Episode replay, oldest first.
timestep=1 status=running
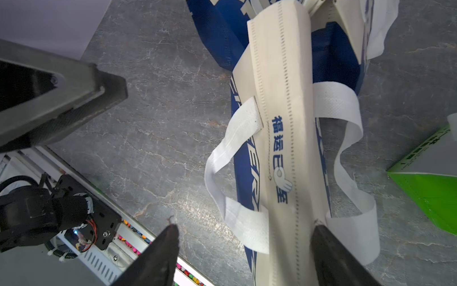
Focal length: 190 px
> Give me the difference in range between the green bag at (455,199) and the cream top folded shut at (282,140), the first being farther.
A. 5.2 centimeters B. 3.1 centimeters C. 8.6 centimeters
C.
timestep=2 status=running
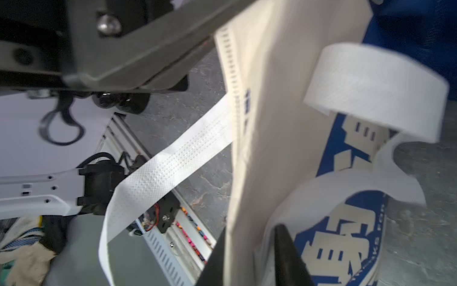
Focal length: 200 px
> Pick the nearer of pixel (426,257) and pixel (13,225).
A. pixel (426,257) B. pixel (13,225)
A.
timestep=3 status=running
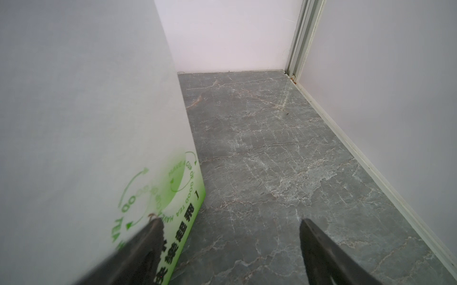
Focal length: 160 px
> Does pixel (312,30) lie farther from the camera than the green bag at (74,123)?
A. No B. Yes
B.
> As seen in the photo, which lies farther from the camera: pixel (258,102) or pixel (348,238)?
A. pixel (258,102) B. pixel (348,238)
A.
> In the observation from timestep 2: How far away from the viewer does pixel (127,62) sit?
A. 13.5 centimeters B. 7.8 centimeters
B.
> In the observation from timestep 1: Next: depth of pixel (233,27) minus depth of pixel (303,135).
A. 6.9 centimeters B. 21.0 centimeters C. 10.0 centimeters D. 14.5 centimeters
D.
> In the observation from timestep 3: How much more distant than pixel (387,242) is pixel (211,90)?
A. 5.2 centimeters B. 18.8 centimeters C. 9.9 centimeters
B.
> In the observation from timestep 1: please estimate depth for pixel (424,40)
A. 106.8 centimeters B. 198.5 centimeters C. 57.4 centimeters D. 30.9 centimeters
D.
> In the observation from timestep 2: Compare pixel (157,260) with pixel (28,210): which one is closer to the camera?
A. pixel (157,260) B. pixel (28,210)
B.
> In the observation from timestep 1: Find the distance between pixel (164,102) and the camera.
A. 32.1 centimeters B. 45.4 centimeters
B.
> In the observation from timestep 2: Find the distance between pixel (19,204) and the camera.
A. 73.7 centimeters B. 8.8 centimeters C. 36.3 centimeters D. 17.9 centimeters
C.
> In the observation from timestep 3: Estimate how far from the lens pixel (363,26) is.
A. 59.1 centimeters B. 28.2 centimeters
B.
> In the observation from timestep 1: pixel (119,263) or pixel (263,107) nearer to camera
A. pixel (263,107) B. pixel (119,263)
A.
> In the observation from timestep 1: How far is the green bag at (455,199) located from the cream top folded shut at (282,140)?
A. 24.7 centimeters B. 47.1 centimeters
A.
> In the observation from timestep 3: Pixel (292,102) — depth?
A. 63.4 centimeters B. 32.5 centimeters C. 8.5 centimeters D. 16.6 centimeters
B.
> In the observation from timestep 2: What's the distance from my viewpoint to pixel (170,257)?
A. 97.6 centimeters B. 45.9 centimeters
B.
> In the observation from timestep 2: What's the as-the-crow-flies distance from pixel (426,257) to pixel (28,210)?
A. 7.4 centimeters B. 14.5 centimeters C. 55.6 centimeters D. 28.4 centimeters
C.
